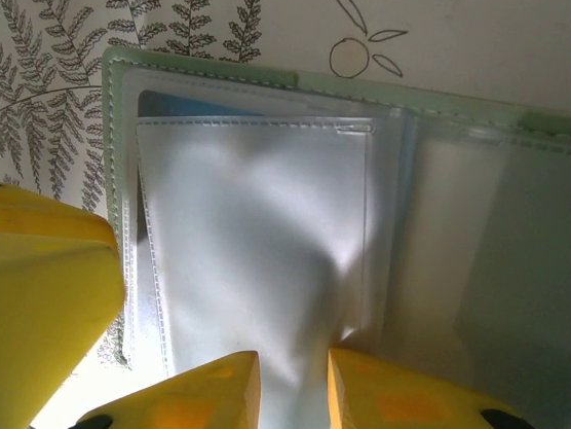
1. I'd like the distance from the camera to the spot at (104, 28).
about 11.6 centimeters
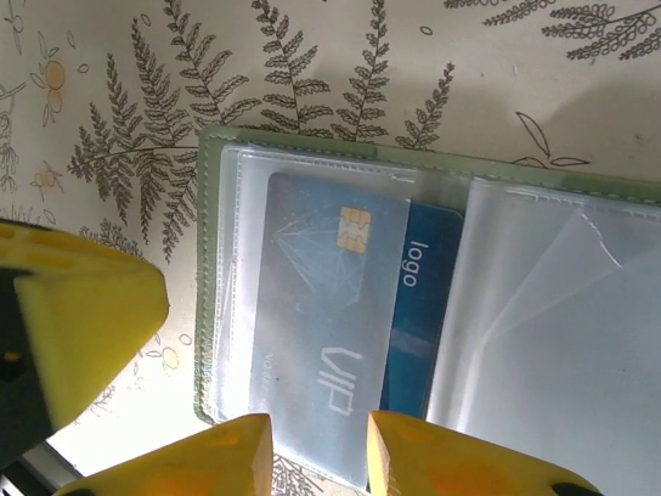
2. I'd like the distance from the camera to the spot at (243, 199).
about 14.9 centimeters
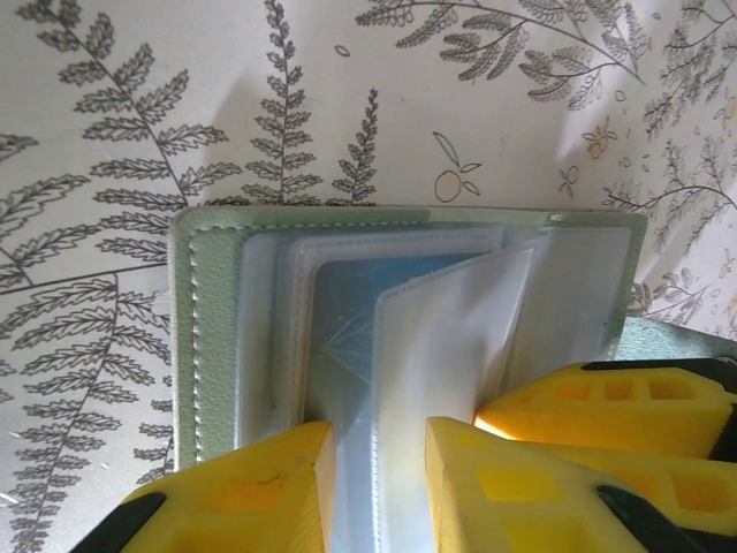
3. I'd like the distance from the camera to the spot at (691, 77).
about 16.3 centimeters
